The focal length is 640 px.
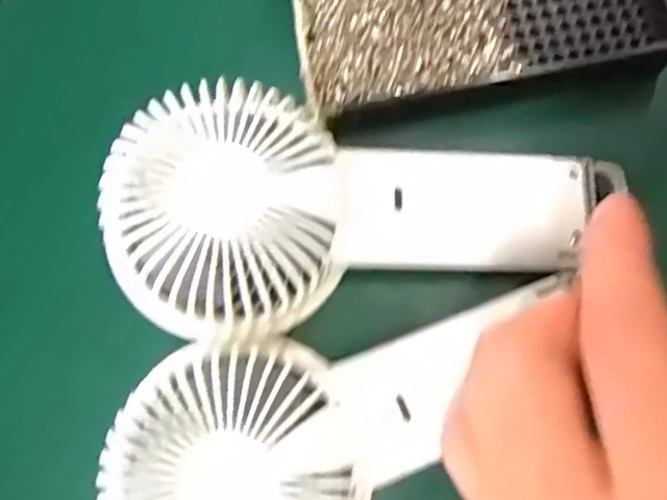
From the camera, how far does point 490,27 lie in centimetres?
24.1

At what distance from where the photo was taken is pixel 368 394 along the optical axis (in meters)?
0.200

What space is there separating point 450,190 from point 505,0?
0.084 m

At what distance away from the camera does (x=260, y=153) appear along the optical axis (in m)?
0.206

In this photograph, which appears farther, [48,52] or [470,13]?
[48,52]

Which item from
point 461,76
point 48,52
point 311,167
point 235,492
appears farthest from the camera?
point 48,52

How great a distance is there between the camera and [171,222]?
0.201 metres

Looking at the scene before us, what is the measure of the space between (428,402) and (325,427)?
3.3cm

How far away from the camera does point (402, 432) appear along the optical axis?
198 mm

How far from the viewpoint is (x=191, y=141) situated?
205 millimetres

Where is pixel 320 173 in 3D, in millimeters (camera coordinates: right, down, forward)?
(-4, -25, 208)

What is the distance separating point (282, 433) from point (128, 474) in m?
0.054

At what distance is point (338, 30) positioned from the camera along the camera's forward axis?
237 mm

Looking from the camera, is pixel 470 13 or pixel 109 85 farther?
pixel 109 85

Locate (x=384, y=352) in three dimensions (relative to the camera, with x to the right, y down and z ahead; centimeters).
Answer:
(1.7, 3.4, 21.1)

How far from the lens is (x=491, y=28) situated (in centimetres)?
24.1

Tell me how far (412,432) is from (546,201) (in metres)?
0.090

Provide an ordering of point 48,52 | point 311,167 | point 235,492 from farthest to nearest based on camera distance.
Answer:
1. point 48,52
2. point 311,167
3. point 235,492

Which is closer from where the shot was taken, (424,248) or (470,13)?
(424,248)

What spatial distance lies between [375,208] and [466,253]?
0.118 ft

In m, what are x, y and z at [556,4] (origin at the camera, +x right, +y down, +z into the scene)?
(0.085, -0.094, 0.246)

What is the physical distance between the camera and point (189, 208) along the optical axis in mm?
201

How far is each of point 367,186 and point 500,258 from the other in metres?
0.053
